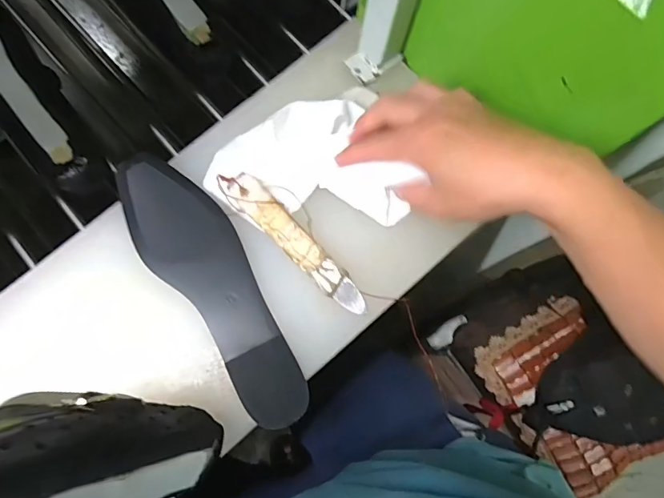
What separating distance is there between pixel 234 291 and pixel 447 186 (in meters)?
0.195

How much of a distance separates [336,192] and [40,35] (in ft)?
2.129

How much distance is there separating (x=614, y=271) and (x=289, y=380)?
0.243 metres

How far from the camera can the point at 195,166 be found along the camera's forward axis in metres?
0.425

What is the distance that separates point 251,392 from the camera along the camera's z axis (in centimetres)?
36.7

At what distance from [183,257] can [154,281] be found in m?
0.033

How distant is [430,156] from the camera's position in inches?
13.51

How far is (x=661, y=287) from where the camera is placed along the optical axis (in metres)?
0.299

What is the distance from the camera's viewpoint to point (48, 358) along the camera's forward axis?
385 millimetres

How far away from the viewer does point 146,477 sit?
9.52 inches

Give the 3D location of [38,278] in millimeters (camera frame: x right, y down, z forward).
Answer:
(-267, 26, 381)

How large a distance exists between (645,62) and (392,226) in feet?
0.665

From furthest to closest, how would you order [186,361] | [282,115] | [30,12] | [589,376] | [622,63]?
[30,12] → [589,376] → [282,115] → [186,361] → [622,63]

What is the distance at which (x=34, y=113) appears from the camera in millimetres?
433

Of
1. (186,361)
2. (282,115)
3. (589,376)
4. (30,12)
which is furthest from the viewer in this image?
(30,12)

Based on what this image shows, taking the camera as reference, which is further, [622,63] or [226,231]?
[226,231]

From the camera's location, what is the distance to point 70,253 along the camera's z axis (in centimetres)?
39.2

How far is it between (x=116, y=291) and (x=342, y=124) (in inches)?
10.09

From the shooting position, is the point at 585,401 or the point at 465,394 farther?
the point at 465,394

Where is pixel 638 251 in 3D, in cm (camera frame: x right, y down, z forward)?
(18.1, 0.3, 29.6)

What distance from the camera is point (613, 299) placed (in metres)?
0.331

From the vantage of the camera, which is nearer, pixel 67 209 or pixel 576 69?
pixel 576 69

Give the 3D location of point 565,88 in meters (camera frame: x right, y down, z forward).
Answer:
(0.167, -0.115, 0.361)
